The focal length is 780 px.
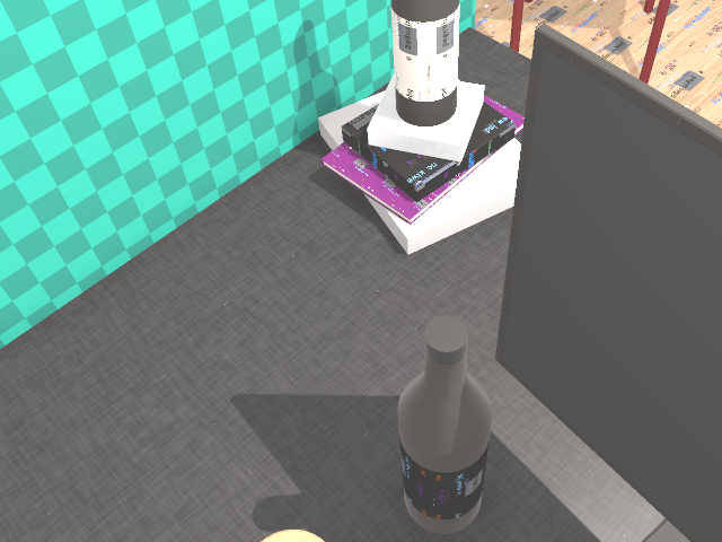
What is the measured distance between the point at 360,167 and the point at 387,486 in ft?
1.347

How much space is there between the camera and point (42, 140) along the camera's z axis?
2.635 ft

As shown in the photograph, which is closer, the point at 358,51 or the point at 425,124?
the point at 425,124

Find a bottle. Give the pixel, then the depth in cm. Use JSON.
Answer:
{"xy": [443, 433], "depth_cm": 59.4}

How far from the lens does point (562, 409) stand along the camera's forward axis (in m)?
0.702

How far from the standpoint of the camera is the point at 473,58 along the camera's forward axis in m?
1.180

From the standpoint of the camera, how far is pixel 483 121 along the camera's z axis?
0.995 m

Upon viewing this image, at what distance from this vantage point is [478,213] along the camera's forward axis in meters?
0.970

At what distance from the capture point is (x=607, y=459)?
68.5 centimetres

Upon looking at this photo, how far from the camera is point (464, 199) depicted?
0.967 metres

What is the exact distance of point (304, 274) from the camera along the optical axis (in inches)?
37.61

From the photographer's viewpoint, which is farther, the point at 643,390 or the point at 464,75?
the point at 464,75

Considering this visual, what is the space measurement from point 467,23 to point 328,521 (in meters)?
0.803

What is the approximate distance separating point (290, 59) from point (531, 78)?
560 millimetres

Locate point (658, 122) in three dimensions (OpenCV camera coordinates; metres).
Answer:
(0.161, -0.080, 0.420)

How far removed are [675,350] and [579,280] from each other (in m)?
0.083

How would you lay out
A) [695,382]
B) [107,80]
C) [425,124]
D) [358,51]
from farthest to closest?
[358,51] → [425,124] → [107,80] → [695,382]

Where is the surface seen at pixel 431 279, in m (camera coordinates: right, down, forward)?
(0.085, 0.010, 0.936)
